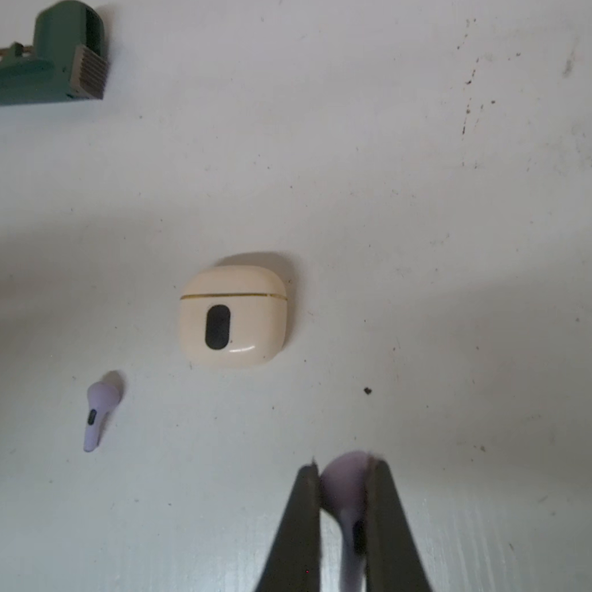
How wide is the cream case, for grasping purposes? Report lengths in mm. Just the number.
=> 52
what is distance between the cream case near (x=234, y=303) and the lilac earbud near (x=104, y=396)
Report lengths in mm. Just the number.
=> 88
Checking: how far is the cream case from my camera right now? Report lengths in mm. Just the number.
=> 177
